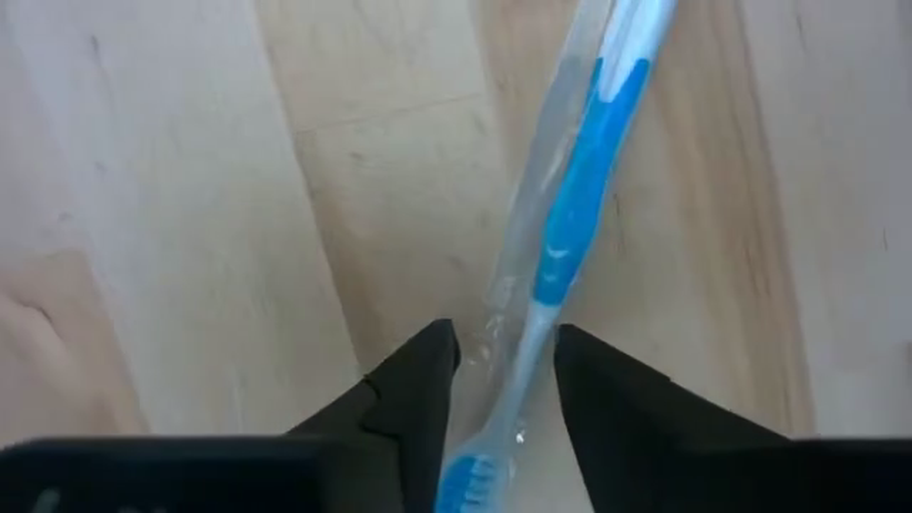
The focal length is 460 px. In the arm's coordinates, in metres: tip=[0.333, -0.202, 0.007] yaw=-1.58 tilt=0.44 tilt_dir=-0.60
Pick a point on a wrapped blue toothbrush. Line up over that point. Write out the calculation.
Wrapped blue toothbrush: pixel (579, 227)
Spot straight below the gripper: (478, 331)
Gap right in the image: about 0.025 m
Gap up in the image: about 0.028 m
Image right, in the arm's axes = (cos(yaw), sin(yaw)) = (cos(-1.58), sin(-1.58)) = (-0.009, -1.000)
Image up, in the arm's axes = (-sin(yaw), cos(yaw)) = (1.000, -0.009)
Move = gap right * image right + gap up * image up = 0.025 * (-0.009, -1.000) + 0.028 * (1.000, -0.009) = (0.028, -0.025) m
Target = tip + move = (0.333, -0.202) + (0.028, -0.025) = (0.361, -0.227) m
Distance to move = sqrt(0.028^2 + (-0.025)^2) = 0.038 m
Lined up before the move (within 0.02 m)? 0.038 >= 0.02, so no
